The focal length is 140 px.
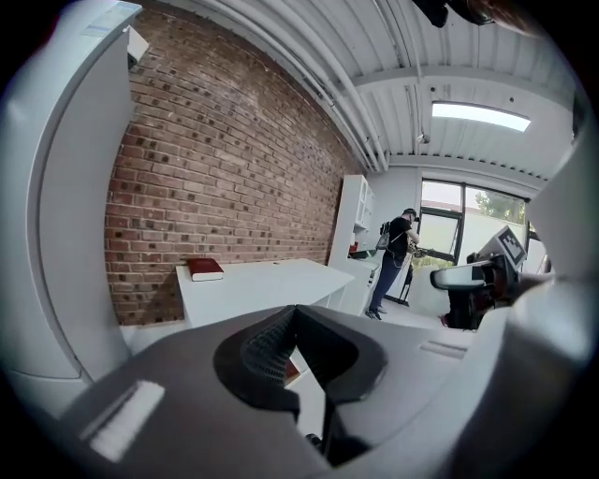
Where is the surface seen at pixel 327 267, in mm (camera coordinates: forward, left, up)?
(1387, -315, -307)

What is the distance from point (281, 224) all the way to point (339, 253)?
3.339ft

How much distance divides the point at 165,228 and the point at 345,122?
7.236 ft

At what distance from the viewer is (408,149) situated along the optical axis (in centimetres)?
210.9

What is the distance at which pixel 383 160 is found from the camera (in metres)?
2.164

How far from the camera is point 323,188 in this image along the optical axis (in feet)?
5.355

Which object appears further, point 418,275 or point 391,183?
point 391,183

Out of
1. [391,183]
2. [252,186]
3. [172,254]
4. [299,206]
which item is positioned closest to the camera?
[172,254]

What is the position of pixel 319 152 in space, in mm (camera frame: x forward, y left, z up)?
(1454, -269, 956)

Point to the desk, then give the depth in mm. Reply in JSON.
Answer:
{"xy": [262, 282], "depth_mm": 777}

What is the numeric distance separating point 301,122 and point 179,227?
1383 mm

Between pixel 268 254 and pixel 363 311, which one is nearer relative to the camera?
pixel 268 254

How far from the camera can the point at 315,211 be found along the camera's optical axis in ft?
5.249

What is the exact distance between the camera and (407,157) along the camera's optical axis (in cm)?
227.0

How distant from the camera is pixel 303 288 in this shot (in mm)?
803

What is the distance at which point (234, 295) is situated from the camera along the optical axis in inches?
22.52

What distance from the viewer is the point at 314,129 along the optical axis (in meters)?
1.309

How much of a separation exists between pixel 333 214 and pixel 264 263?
4.142 feet
